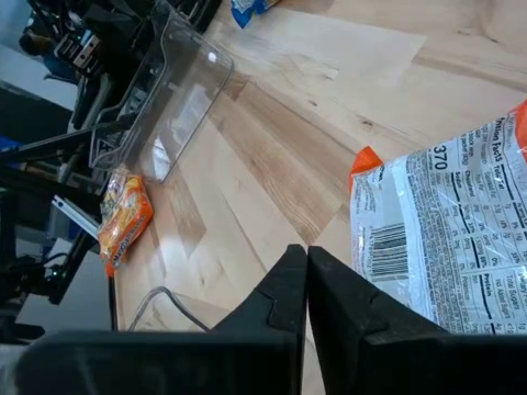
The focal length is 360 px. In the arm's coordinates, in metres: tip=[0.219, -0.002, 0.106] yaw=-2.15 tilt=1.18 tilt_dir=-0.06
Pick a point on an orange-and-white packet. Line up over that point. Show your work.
Orange-and-white packet: at (478, 241)
Spot straight below the gripper: (451, 311)
Gap right in the image: about 0.020 m
Gap up in the image: about 0.026 m
Image right, in the arm's axes = (cos(yaw), sin(yaw)) = (cos(-2.15), sin(-2.15)) = (-0.547, -0.837)
Image up, in the arm's axes = (-sin(yaw), cos(yaw)) = (0.837, -0.547)
Move = gap right * image right + gap up * image up = 0.020 * (-0.547, -0.837) + 0.026 * (0.837, -0.547) = (0.011, -0.031) m
Goal = tip + move = (0.219, -0.002) + (0.011, -0.031) = (0.230, -0.033) m
Length of the move = sqrt(0.011^2 + (-0.031)^2) = 0.033 m
Lined up before the move (within 0.02 m)? 0.033 >= 0.02, so no
